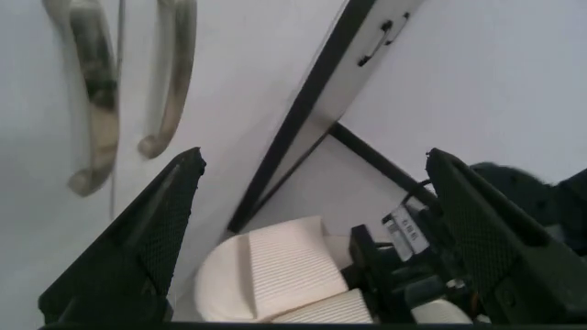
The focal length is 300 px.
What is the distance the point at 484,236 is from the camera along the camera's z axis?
0.288ft

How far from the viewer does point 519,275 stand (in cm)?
7.4

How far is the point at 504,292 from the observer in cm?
7.9
